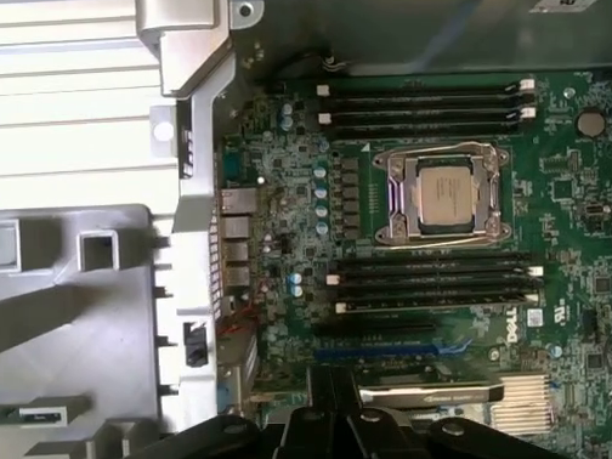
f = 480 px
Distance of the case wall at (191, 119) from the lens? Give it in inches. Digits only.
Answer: 8.8
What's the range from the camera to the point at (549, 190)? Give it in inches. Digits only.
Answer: 14.2
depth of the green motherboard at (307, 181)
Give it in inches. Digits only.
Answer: 14.1
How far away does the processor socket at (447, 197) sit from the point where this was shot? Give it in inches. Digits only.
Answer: 13.9
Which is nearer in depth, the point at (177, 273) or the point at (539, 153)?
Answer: point at (177, 273)
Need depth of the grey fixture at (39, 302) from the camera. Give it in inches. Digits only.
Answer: 12.6
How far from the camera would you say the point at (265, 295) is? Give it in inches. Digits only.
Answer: 14.1
